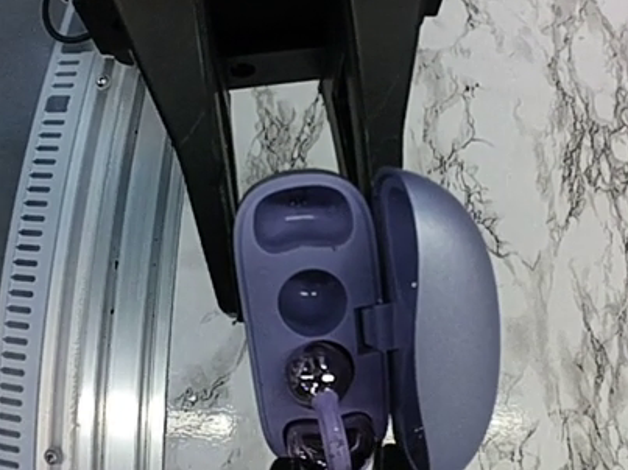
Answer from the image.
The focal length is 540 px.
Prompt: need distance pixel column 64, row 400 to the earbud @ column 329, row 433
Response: 28.8 cm

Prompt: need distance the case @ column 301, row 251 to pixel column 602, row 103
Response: 44.4 cm

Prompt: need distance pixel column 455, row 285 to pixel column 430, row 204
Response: 1.3 cm

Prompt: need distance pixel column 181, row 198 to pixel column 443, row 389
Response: 30.5 cm

